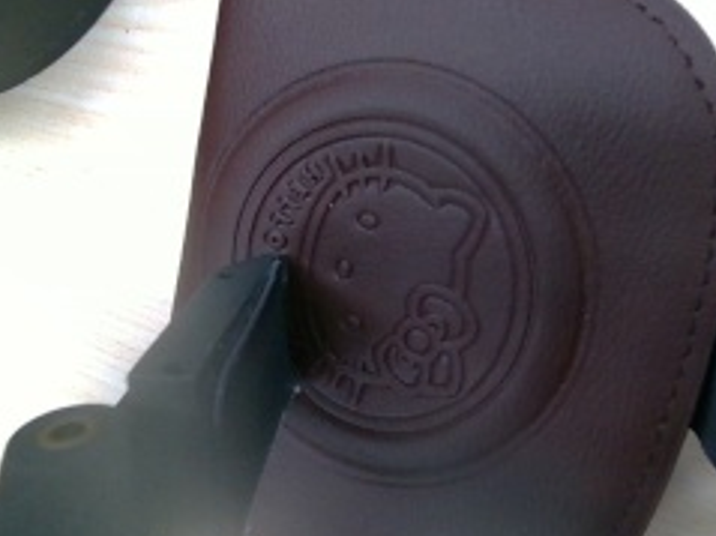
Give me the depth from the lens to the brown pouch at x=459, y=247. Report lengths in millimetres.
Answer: 91 millimetres
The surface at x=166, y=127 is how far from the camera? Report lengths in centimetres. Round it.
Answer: 14 centimetres
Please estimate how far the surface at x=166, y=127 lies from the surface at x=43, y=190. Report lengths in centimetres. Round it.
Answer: 4 centimetres
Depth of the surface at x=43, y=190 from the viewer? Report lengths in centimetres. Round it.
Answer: 15 centimetres
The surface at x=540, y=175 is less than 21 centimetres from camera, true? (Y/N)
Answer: Y
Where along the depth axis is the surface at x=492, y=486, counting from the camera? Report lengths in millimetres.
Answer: 95 millimetres
